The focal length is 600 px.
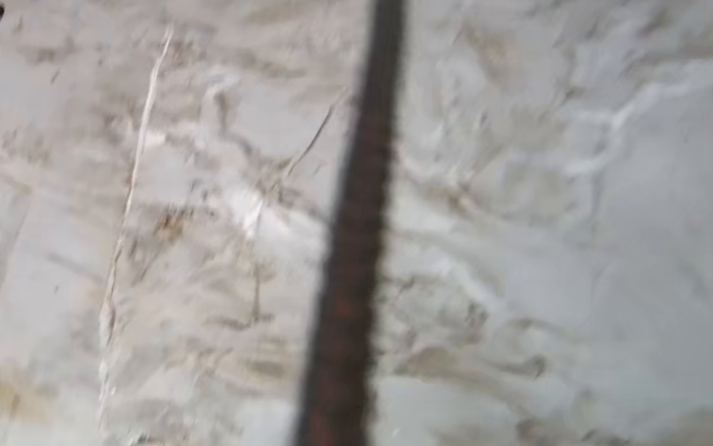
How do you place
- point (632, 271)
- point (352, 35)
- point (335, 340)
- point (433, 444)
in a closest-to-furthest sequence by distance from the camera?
1. point (433, 444)
2. point (335, 340)
3. point (632, 271)
4. point (352, 35)

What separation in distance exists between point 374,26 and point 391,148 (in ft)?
0.41

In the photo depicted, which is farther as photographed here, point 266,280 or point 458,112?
point 458,112

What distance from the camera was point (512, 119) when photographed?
456 mm

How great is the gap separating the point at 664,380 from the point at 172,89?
354 mm

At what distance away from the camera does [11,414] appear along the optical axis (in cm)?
31.6

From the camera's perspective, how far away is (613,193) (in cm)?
42.4

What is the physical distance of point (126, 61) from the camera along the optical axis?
490 millimetres

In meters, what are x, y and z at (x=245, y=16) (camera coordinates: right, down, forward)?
(-0.098, -0.173, 0.523)

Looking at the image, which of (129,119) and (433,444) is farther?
(129,119)

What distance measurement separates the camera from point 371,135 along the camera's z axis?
1.462 feet

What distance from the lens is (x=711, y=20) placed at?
1.678 ft

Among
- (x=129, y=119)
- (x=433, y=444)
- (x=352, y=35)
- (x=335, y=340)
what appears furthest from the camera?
(x=352, y=35)

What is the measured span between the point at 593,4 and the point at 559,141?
5.36 inches

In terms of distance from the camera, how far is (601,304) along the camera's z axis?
38.1 cm

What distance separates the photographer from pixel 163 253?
1.256 feet

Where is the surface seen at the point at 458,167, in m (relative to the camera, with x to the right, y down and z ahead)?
(0.059, -0.035, 0.432)

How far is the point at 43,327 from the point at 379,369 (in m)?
0.21

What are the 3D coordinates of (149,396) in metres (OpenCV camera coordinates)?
(-0.118, 0.095, 0.330)

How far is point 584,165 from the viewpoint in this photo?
0.44m

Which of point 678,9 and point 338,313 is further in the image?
point 678,9

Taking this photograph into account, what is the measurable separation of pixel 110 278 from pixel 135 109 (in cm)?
15.2

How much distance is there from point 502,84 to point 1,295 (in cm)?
37.9
